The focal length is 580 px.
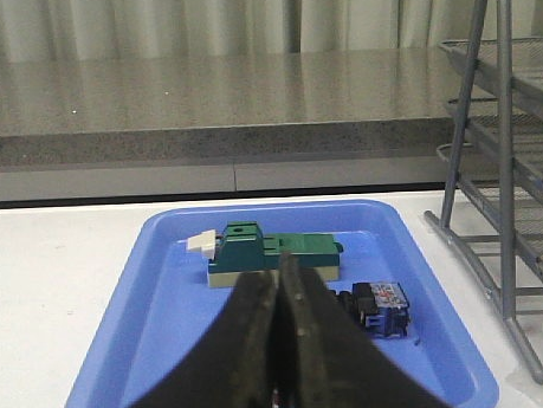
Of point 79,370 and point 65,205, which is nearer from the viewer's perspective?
point 79,370

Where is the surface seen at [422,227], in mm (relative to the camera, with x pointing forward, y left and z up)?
(639, -166, -26)

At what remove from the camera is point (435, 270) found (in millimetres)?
557

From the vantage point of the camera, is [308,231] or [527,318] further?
[308,231]

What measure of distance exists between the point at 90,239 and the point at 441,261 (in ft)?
1.227

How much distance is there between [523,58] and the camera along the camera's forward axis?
62.2cm

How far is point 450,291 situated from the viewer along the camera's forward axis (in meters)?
0.521

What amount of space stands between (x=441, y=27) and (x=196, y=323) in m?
1.000

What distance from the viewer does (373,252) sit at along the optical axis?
58.5 cm

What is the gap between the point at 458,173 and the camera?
0.581 m

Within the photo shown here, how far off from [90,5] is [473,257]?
993mm

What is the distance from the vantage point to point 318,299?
103mm

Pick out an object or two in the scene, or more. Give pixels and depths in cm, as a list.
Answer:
- button (381, 310): 44.3 cm

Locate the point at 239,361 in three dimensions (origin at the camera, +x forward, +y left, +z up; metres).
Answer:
(0.084, 0.005, -0.022)

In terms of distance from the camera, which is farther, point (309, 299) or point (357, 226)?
point (357, 226)

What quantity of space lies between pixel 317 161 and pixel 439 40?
68.7cm

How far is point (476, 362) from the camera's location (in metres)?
0.381

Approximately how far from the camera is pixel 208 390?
77 millimetres
